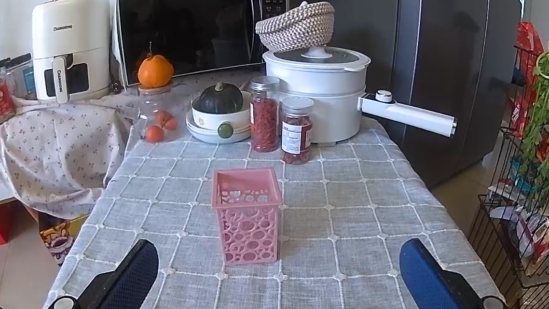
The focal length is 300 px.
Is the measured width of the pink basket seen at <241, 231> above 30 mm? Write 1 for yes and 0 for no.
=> 1
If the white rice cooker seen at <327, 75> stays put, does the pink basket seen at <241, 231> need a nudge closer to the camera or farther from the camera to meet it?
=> farther
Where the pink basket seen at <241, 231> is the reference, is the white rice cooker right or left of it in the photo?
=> right
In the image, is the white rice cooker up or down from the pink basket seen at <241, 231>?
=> up
